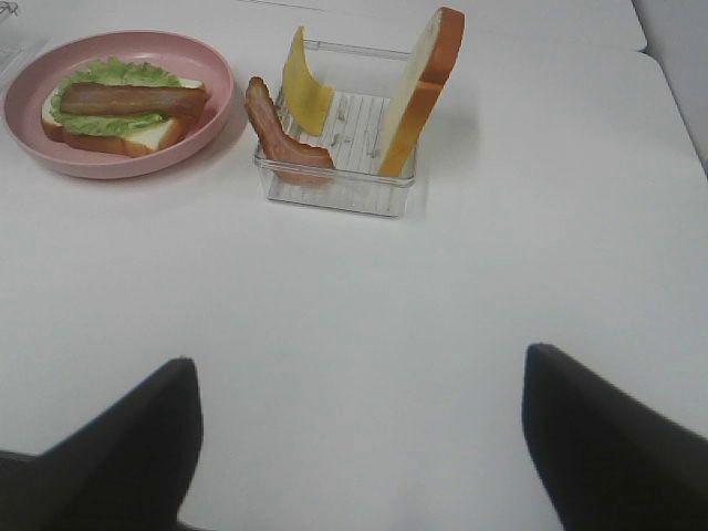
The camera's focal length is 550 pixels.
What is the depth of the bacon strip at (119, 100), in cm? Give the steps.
True size: about 12.5 cm
Endpoints: (64, 97), (204, 105)
Size in pixels = sqrt((204 - 64)^2 + (105 - 97)^2) = 140 px
Depth = focal length * true size / size in pixels = 550 * 12.5 / 140 = 49.1 cm
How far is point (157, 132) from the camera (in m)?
0.49
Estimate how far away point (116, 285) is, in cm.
41.5
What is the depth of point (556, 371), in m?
0.10
